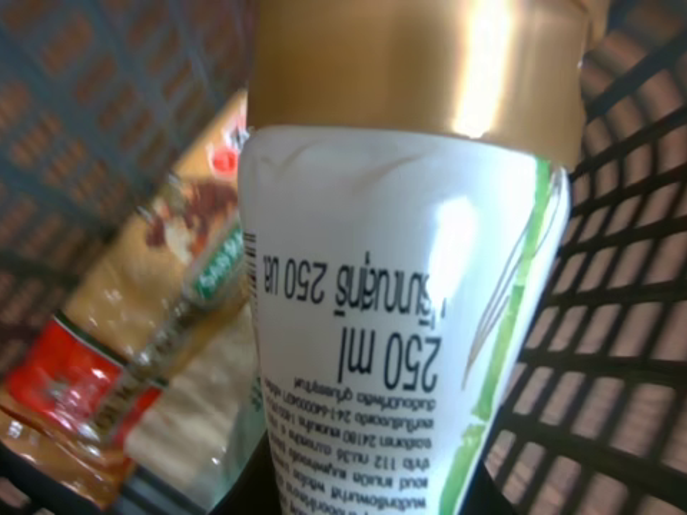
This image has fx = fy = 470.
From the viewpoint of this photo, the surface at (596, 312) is 8.7 inches away.
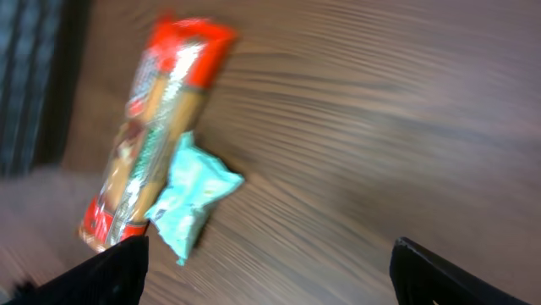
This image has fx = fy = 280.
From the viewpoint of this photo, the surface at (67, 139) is 17.1 inches away.
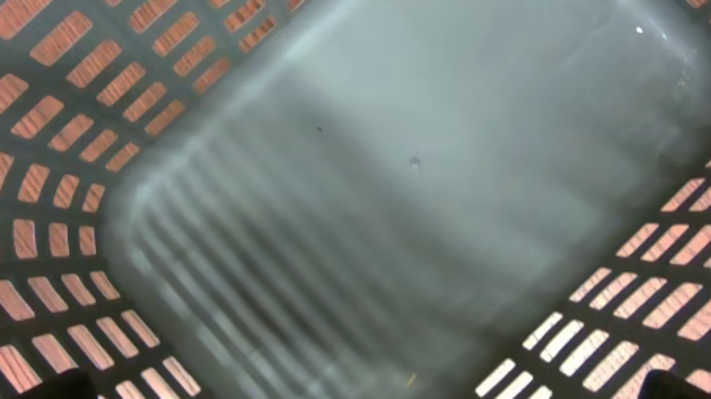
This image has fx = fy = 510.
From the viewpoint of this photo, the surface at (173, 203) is 12.5 inches away.
